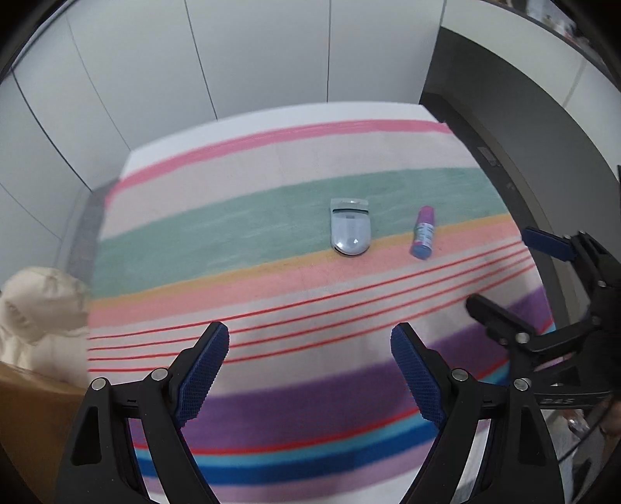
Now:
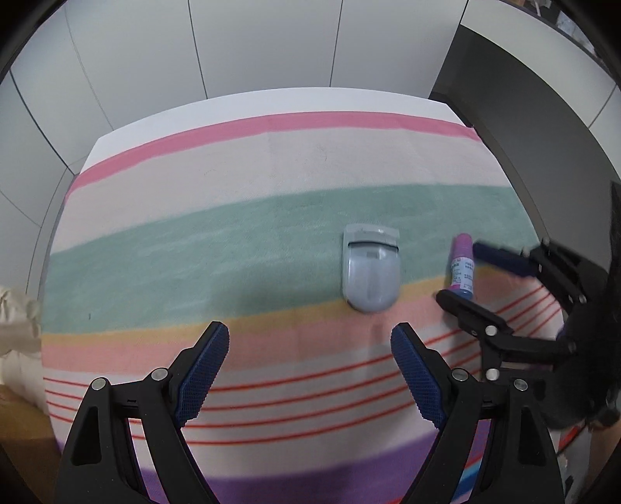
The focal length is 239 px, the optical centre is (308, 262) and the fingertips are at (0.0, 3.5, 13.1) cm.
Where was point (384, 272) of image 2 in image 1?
[359, 228]
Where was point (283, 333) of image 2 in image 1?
[291, 272]
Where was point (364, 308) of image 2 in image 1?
[346, 252]
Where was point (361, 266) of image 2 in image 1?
[342, 225]
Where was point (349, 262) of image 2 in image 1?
[334, 223]
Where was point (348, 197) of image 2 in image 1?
[335, 183]
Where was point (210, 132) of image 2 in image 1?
[230, 144]
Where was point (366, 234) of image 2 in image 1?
[345, 204]
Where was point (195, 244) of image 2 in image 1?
[227, 221]
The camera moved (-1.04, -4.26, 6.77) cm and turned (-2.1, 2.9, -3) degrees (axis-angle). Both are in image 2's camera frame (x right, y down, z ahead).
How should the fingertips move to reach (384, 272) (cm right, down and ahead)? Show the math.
Same point in image 1: (359, 228)
Lens distortion: small
Corrected for the turn = (359, 228) rotated by (2.1, -2.9, 3) degrees = (349, 222)
Shift in y = 222 - 272 = -50 px
Pixels from centre = 222 - 262 = -40 px
Depth = (focal length * move down - pixels from centre * move ahead) / shift = (239 * (-4.26) - (-40) * 6.77) / (-50) = (-1018.14 - (-270.8)) / (-50) = -747.34 / (-50) = 14.9 cm
Right of the camera ≈ 5.0 cm
Down from the camera ≈ 0.7 cm
Offset = (right, down, depth) - fingertips = (5.0, 0.7, 14.9) - (0.0, 3.5, 13.1) = (5.0, -2.8, 1.8) cm
Would the fingertips close on that exact spot? no
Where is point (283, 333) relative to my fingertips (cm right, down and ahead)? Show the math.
Same point in image 1: (291, 272)
Lens distortion: small
Corrected for the turn = (291, 272) rotated by (2.1, -2.9, 3) degrees = (279, 262)
Shift in y = 262 - 333 = -71 px
Pixels from centre = 262 - 262 = 0 px
Depth = (focal length * move down - pixels from centre * move ahead) / shift = (239 * (-4.26) - 0 * 6.77) / (-71) = (-1018.14 - 0) / (-71) = -1018.14 / (-71) = 14.3 cm
Right of the camera ≈ -1.6 cm
Down from the camera ≈ 4.4 cm
Offset = (right, down, depth) - fingertips = (-1.6, 4.4, 14.3) - (0.0, 3.5, 13.1) = (-1.6, 0.9, 1.2) cm
Would the fingertips close on that exact spot? maybe
